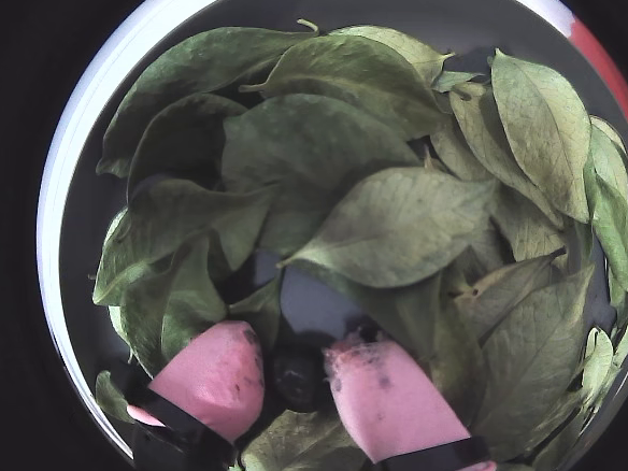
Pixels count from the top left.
> Pixel column 540, row 300 is how far from the camera? (Unit: m) Answer in a sentence.
The distance between the camera and pixel column 540, row 300 comes out to 0.119 metres.
> Does the loose green leaves seen at column 397, row 228 sit beyond the 0.2 metres mark from the camera? (Y/N)
N
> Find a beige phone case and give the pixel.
I don't see the beige phone case anywhere in the frame.
